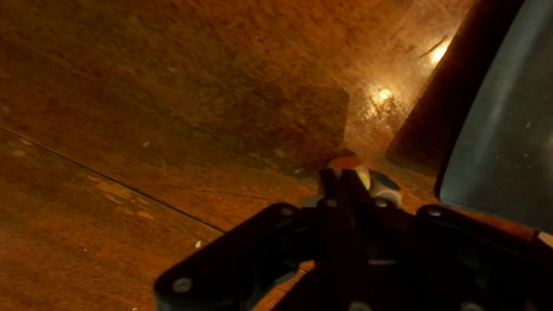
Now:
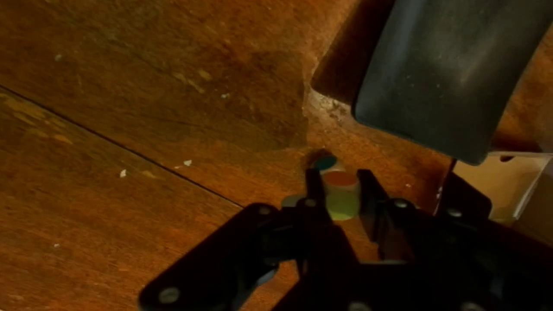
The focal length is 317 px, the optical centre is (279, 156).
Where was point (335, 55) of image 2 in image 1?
[411, 127]
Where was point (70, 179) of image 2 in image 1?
[149, 250]
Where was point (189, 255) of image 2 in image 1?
on the gripper
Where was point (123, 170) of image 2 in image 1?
[198, 241]
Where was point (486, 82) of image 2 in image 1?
out of view
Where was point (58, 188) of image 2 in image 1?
[138, 259]
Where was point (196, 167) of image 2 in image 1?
hidden
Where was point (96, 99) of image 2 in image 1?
[177, 179]
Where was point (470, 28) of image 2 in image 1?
out of view
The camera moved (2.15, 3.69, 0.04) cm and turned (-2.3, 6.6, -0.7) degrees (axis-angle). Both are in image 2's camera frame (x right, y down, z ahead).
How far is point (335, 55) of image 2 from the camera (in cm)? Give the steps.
In image 1: (411, 127)
Lens distortion: small
With the camera's turn undone = (411, 127) rotated by (2.3, -6.6, 0.7) degrees = (371, 117)
Shift in y = 117 - 55 = 62 px
Pixels from centre = 117 - 156 = -39 px
Depth = (focal length · move down - pixels from centre · move ahead) / shift = (317 · 3.69 - (-39) · 0.04) / 62 = (1169.73 - (-1.56)) / 62 = 1171.29 / 62 = 18.9 cm
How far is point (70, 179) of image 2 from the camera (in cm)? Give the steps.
In image 1: (149, 250)
Lens distortion: small
With the camera's turn undone = (149, 250) rotated by (2.3, -6.6, 0.7) degrees = (105, 239)
Shift in y = 239 - 179 = 60 px
Pixels from centre = 239 - 156 = 83 px
Depth = (focal length · move down - pixels from centre · move ahead) / shift = (317 · 3.69 - 83 · 0.04) / 60 = (1169.73 - 3.32) / 60 = 1166.41 / 60 = 19.4 cm
